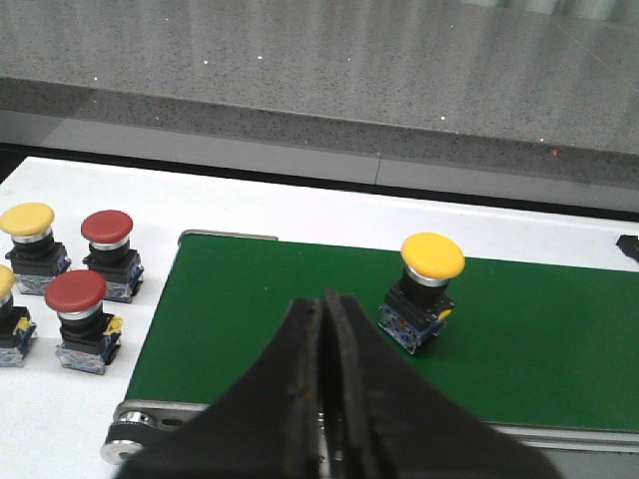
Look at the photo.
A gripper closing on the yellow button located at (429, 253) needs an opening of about 0.038 meters.
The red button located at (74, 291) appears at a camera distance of 0.328 meters.
